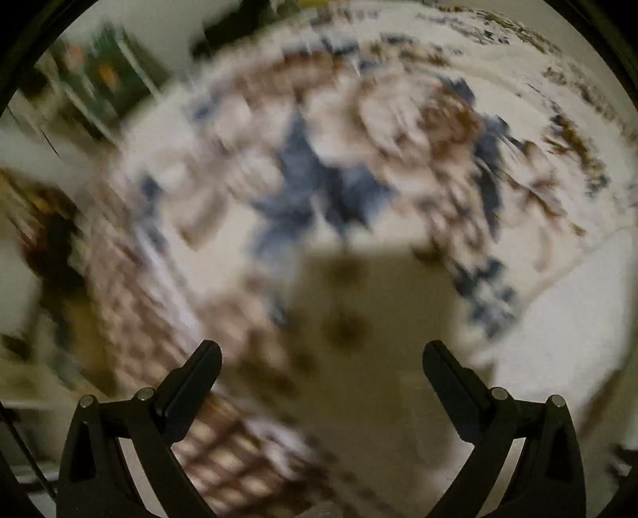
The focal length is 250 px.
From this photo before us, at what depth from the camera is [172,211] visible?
18.4 cm

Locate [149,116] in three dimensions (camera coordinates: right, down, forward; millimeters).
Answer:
(-271, -242, 258)

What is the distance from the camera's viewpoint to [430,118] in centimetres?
18.4

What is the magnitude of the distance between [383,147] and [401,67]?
6.17 inches

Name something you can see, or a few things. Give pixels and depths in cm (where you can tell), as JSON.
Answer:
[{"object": "floral blanket", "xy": [319, 167], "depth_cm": 17.8}, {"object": "green shelf", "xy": [108, 76]}]

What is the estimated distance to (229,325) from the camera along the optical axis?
0.152 m

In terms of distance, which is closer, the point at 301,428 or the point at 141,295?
the point at 301,428

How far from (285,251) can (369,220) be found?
60 millimetres

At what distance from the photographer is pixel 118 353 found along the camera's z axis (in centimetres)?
15.7

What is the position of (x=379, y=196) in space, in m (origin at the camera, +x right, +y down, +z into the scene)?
(0.042, -0.052, 0.166)

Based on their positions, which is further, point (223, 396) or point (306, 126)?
point (306, 126)

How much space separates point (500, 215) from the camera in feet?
0.510

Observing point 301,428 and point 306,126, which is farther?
point 306,126

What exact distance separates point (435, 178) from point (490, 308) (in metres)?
0.105

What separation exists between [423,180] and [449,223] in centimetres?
3.9

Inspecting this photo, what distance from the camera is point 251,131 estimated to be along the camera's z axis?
198mm

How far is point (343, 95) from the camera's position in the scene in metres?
0.200

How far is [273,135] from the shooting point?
0.633 feet
